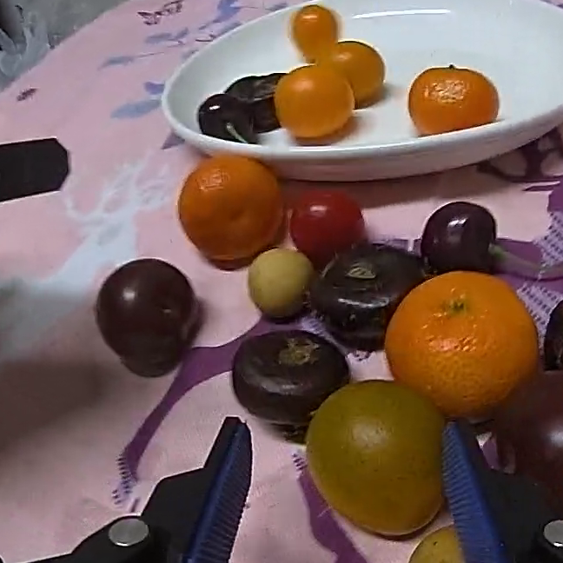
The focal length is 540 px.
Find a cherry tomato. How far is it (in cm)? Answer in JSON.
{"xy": [326, 225], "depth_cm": 19.8}
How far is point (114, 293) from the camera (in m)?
0.18
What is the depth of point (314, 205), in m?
0.20
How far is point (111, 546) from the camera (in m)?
0.07
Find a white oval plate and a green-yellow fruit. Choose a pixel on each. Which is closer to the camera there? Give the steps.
White oval plate: pixel (519, 53), depth ~ 30.3 cm
Green-yellow fruit: pixel (376, 457), depth ~ 12.2 cm
Compare the depths: 12.2 < 30.3
Answer: green-yellow fruit
